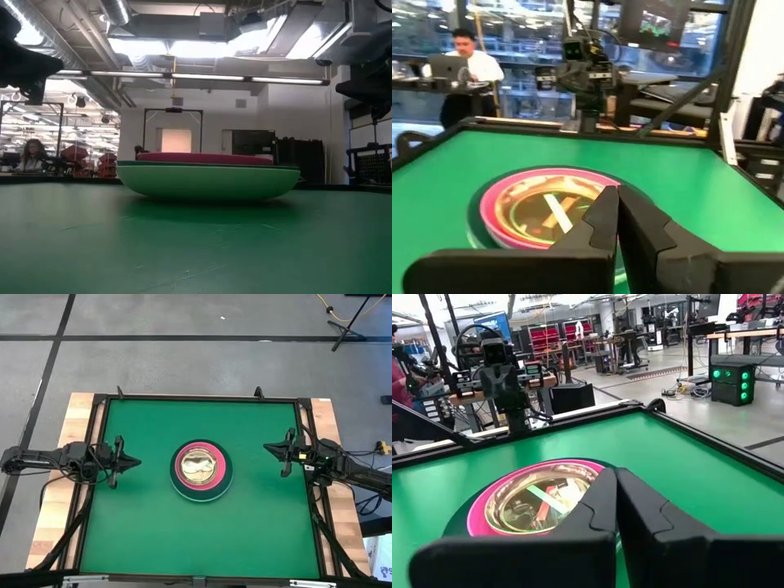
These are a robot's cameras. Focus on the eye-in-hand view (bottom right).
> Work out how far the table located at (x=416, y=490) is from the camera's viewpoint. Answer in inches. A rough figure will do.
22 inches.
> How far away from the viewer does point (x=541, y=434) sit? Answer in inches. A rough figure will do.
30 inches.
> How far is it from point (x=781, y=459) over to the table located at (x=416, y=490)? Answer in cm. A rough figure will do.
242 centimetres.
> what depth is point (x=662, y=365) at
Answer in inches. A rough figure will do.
216 inches.
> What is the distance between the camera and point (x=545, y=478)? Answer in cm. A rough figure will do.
41 centimetres.
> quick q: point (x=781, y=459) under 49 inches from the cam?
No.
